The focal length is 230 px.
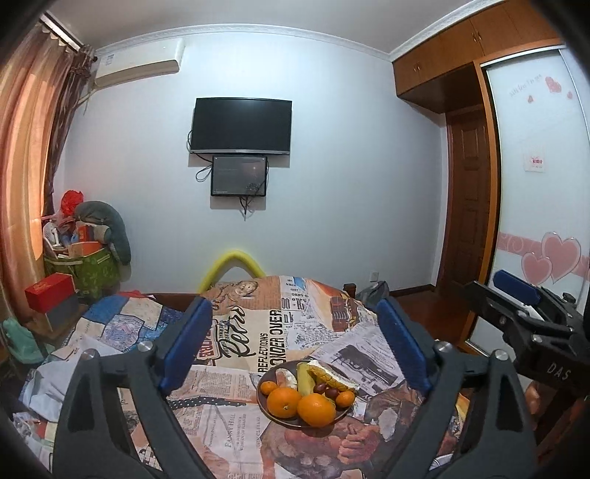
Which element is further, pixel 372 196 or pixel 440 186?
pixel 440 186

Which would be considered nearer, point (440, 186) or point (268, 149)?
point (268, 149)

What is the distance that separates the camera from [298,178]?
1696 mm

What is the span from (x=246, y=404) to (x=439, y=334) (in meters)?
1.752

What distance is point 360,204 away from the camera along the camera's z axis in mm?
1866

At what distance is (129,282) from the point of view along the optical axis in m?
1.488

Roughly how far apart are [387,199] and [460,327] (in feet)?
4.490

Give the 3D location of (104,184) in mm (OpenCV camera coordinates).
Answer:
(-1538, -427, 1297)

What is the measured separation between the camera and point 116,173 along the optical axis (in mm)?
1317

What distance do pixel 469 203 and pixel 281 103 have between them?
194.5 cm

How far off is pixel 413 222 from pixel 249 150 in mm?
1680

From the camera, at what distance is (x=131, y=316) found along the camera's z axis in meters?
0.803

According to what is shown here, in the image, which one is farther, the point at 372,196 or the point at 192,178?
the point at 372,196

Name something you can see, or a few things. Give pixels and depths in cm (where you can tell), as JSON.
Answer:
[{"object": "small orange", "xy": [268, 387]}, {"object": "wardrobe", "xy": [535, 184]}, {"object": "banana", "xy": [303, 377], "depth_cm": 40.1}, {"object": "yellow arch", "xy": [234, 255], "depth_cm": 164.6}, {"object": "pomelo wedge", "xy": [331, 377], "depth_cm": 37.1}, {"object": "TV", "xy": [242, 125], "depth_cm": 144.8}]

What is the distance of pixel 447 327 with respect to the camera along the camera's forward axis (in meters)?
1.535

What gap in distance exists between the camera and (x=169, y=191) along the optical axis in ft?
4.828

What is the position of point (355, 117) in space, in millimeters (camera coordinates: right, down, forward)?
(511, -1039, 1712)

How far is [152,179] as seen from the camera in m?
1.416
